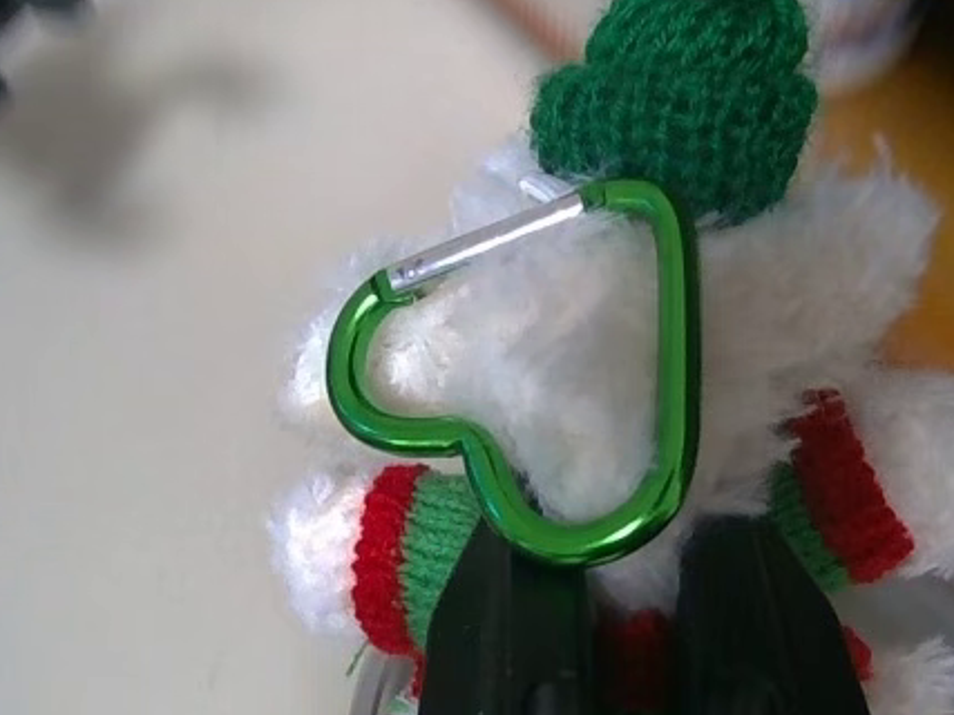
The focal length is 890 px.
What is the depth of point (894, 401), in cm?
10.0
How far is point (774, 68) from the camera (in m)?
0.09
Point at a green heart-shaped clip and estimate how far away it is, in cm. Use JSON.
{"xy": [613, 535], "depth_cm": 8.1}
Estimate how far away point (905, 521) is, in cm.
9.8
